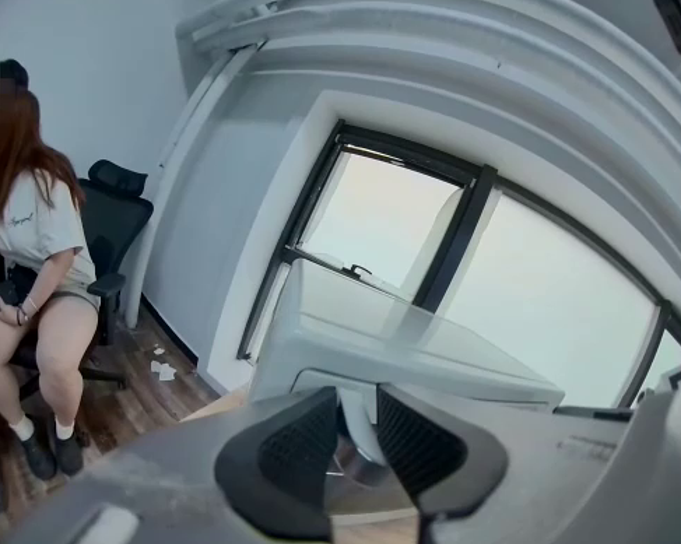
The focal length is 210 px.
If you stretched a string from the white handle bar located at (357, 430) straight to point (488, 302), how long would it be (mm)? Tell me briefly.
About 1135 millimeters, straight-line.
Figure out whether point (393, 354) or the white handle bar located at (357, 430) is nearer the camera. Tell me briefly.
That's the white handle bar located at (357, 430).
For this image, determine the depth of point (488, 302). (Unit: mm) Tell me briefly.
Maybe 941 millimeters.
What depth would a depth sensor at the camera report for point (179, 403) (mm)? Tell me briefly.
About 841 millimeters from the camera.
